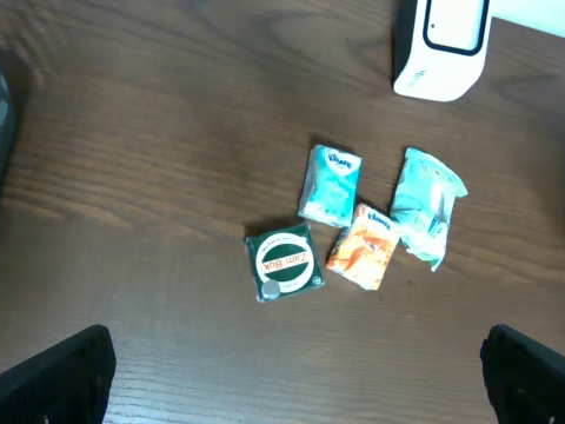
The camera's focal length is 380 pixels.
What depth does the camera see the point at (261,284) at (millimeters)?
356 millimeters.
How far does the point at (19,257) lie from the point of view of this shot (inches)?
13.5 inches.
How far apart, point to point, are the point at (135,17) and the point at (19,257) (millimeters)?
265 millimeters.
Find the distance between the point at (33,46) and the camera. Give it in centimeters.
37.9 centimeters.
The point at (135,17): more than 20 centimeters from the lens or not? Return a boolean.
True
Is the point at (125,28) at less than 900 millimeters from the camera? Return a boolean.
True
